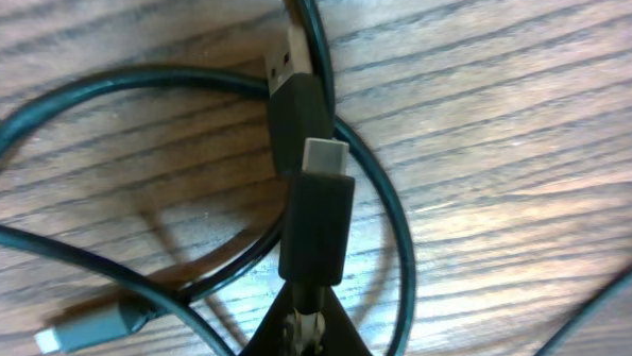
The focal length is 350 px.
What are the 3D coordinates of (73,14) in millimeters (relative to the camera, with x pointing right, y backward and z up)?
(-54, -76, 37)

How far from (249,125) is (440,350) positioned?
10.9 cm

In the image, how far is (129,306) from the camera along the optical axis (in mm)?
99

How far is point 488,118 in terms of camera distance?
0.323 ft

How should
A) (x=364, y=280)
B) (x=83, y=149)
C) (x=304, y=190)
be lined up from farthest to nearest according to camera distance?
(x=364, y=280) → (x=83, y=149) → (x=304, y=190)

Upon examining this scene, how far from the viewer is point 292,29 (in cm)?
8.1

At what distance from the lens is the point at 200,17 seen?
8.0 cm

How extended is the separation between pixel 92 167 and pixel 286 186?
0.051 m

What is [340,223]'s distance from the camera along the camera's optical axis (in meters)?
0.066

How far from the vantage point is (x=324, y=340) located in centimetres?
6.3

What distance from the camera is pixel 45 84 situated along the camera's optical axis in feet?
0.263

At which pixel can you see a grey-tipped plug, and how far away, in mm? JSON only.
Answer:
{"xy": [83, 333], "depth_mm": 98}

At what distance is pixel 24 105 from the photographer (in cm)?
8.0

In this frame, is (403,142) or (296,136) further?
(403,142)

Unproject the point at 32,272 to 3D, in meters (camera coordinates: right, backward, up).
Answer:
(-0.081, -0.097, -0.027)

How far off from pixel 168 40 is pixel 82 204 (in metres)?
0.050

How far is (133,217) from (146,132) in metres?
0.025

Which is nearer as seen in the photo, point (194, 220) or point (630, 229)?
point (194, 220)
